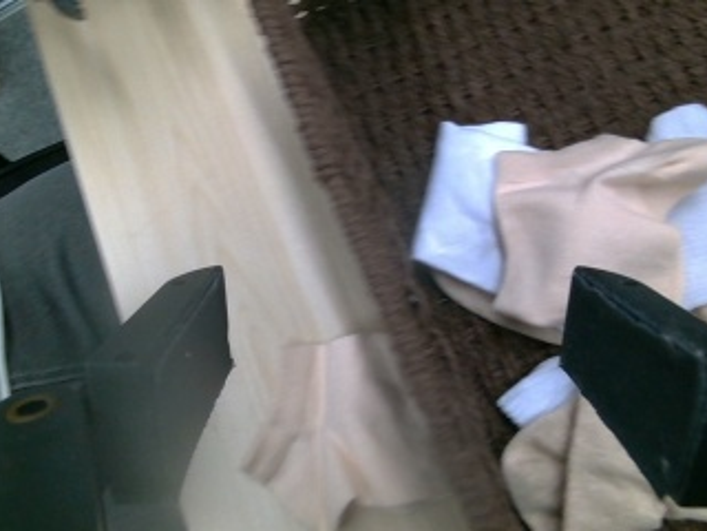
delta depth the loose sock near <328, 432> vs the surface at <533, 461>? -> 1.3in
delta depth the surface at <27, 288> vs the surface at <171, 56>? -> 2.3in
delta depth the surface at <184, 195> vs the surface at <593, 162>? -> 2.7in
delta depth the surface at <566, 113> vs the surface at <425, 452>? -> 1.4in
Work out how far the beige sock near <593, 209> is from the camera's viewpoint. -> 8.2in
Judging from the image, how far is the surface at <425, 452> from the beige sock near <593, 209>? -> 5.3in
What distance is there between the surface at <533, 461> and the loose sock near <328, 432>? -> 3.9in
